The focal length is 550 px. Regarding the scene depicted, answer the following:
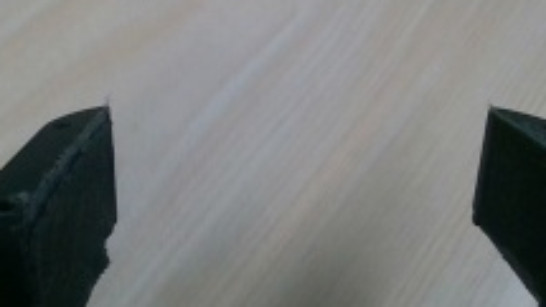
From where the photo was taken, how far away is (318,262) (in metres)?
0.134

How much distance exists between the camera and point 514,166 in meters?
0.092

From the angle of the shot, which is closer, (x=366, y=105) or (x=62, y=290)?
(x=62, y=290)

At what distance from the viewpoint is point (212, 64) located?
157 mm

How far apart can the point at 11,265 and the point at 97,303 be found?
6.4 cm

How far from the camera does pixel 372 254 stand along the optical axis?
0.136 meters

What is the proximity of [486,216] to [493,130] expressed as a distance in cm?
1.6

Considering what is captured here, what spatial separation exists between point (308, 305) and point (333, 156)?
0.039 m

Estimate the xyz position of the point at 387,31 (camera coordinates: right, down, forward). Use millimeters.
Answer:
(34, -37, 166)

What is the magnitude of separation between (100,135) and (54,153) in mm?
12

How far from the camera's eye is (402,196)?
0.143 meters

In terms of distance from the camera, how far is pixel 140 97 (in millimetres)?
150

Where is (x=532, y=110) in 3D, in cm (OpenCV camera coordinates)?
(7.3, -1.2, 15.7)

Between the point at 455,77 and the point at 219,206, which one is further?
the point at 455,77

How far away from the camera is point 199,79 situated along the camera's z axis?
15.4cm

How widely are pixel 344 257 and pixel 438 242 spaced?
0.024m

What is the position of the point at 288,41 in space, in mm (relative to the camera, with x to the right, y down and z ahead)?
(4, -33, 162)

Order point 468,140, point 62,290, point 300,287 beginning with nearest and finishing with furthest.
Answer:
1. point 62,290
2. point 300,287
3. point 468,140

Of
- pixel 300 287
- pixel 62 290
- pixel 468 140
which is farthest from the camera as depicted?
pixel 468 140

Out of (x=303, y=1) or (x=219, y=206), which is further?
(x=303, y=1)

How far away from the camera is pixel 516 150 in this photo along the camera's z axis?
91 mm

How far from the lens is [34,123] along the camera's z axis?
144mm
